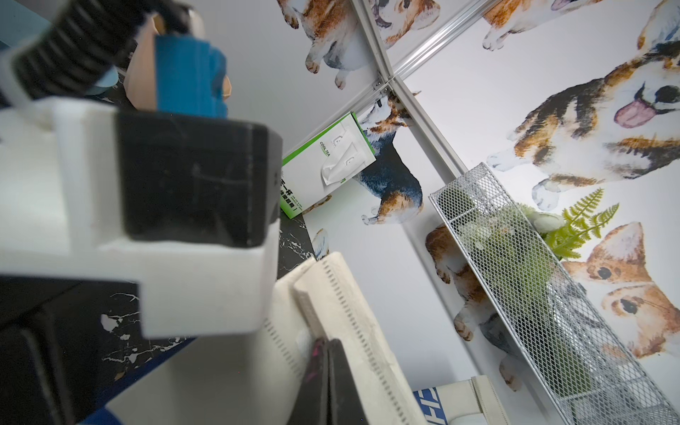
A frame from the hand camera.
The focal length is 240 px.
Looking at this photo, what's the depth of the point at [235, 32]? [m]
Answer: Maybe 0.479 metres.
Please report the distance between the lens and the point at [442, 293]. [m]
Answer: About 0.529 metres from the camera.
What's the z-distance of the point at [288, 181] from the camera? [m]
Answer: Estimated at 0.585 metres.
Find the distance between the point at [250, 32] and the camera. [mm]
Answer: 487 millimetres, roughly.
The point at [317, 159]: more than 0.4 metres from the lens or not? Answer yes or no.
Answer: yes
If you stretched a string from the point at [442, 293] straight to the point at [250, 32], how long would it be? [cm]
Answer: About 65.8 centimetres, straight-line.
